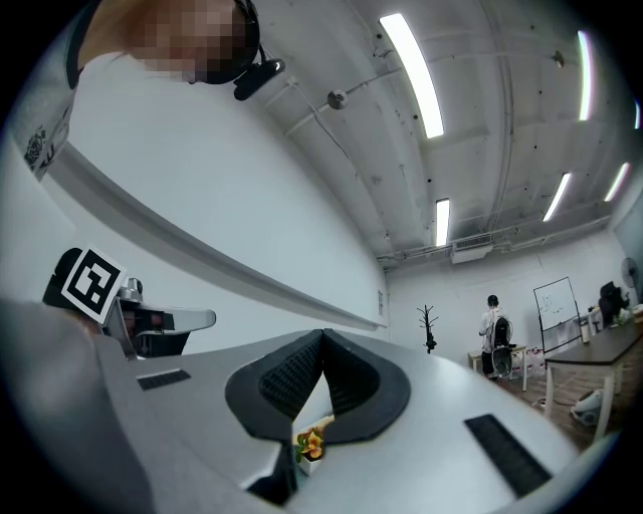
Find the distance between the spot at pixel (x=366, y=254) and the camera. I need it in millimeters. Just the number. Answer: 3060
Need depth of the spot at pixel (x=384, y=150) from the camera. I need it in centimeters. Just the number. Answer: 178.4
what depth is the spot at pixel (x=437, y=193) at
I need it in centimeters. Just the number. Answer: 226.9
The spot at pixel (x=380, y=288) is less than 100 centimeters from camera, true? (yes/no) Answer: No.
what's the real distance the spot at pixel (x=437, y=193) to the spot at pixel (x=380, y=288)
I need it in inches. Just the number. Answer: 93.4
